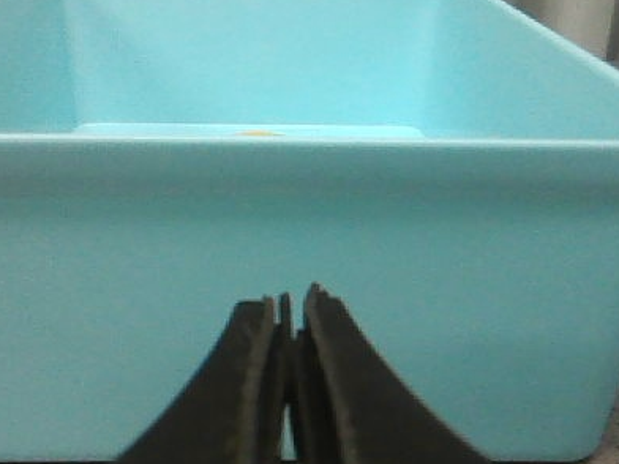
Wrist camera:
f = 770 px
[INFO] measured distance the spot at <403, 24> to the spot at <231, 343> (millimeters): 391
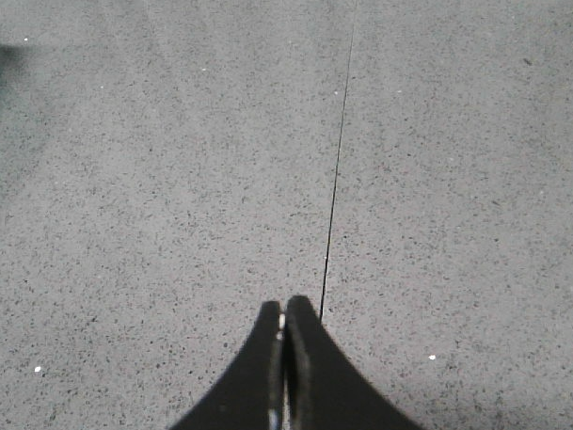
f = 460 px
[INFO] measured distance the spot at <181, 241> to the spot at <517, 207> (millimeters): 263
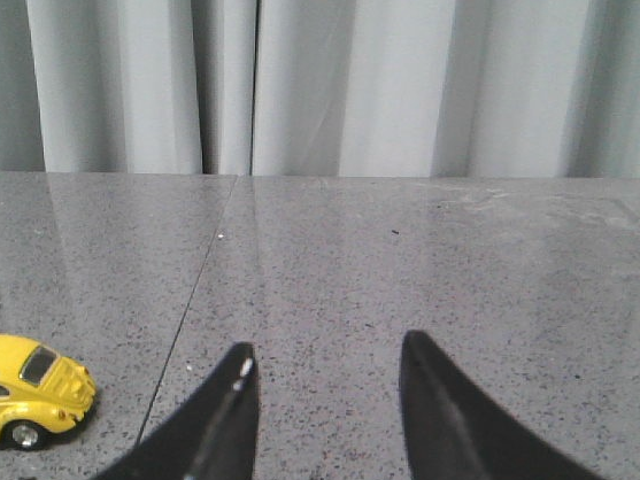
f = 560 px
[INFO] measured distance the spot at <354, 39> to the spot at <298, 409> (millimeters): 498
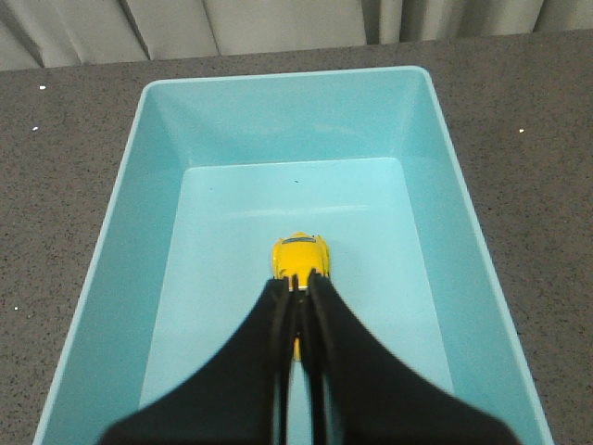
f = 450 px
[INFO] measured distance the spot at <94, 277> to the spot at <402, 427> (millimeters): 253
